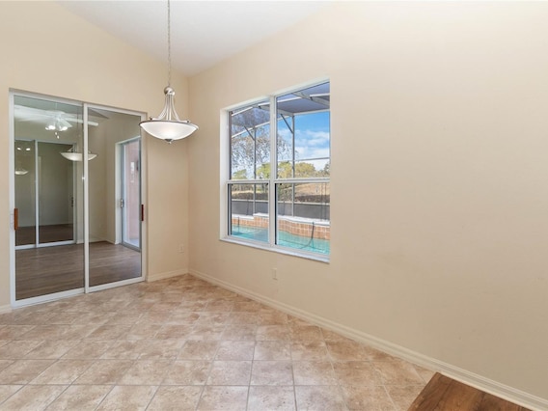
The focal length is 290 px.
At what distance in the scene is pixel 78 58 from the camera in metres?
3.59

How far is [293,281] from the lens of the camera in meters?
3.15

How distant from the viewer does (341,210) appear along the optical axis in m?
2.70

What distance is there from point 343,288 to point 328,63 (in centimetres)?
215

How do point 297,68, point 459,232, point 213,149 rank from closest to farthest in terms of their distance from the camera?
1. point 459,232
2. point 297,68
3. point 213,149

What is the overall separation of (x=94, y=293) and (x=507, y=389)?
434cm

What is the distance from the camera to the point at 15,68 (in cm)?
319

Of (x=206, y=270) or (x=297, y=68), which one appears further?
(x=206, y=270)

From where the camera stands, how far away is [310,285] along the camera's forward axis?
2979 mm

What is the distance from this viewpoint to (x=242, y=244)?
377 centimetres

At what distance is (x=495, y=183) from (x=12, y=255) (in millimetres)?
4682

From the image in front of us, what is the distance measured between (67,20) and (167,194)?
2.42 meters

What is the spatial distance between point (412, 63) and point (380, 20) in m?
0.50

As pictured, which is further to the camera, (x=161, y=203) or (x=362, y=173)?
(x=161, y=203)

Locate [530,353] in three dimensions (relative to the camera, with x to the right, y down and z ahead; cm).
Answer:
(158, 91, 176)

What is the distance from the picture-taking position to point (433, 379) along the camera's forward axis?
1997mm

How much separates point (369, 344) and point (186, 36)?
3.96m

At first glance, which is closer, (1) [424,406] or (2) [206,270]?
(1) [424,406]

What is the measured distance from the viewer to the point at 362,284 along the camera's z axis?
8.38ft

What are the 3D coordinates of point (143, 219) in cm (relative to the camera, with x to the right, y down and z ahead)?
(-195, 21, 432)

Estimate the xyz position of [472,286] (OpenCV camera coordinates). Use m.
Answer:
(1.36, 0.55, 1.96)

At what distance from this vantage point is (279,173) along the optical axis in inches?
136

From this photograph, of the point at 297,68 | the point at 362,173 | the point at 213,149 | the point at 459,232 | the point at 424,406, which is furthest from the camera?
the point at 213,149
